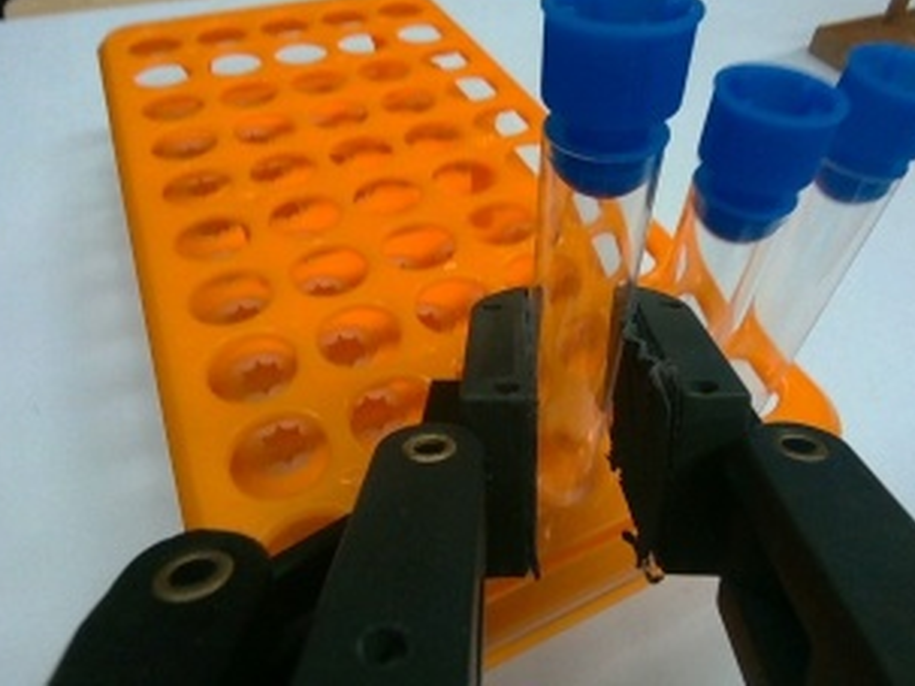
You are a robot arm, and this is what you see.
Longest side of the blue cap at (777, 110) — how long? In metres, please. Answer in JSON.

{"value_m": 0.019}

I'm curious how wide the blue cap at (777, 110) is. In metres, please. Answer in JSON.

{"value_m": 0.012}

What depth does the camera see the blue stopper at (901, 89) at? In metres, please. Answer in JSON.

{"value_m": 0.075}

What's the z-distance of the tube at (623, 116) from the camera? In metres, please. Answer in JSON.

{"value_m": 0.061}

